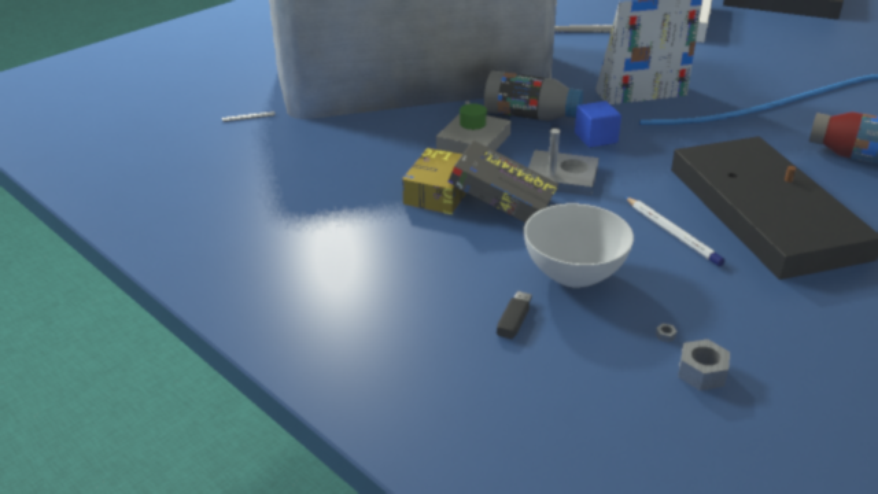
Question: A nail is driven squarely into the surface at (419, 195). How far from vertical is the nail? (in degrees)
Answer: 90

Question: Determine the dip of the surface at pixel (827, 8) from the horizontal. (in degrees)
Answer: 90

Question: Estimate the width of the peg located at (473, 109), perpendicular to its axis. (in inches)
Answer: 1

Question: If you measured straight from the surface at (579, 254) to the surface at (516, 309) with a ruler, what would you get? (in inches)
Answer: 4

